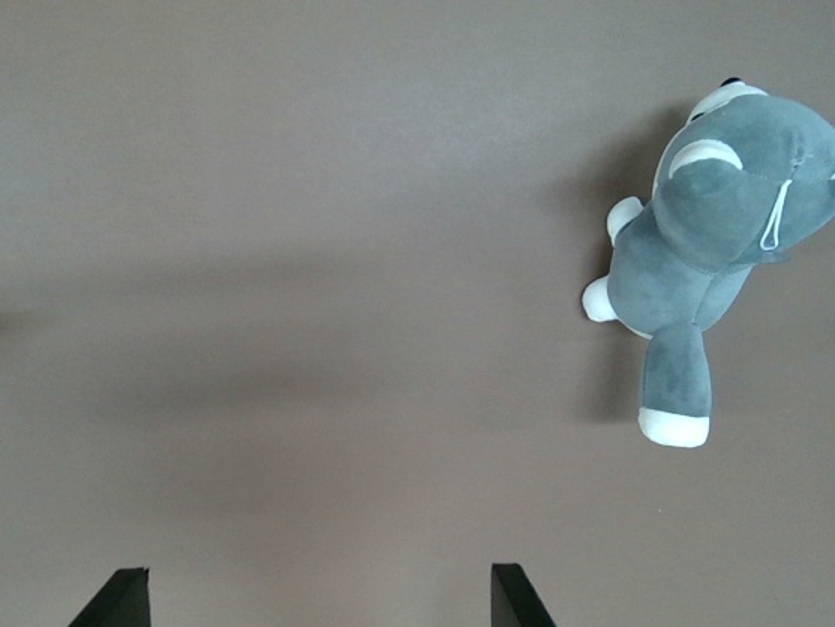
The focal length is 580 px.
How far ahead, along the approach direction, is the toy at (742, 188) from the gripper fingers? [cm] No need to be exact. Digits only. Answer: 22
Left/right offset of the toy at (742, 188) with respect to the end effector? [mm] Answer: right by 259
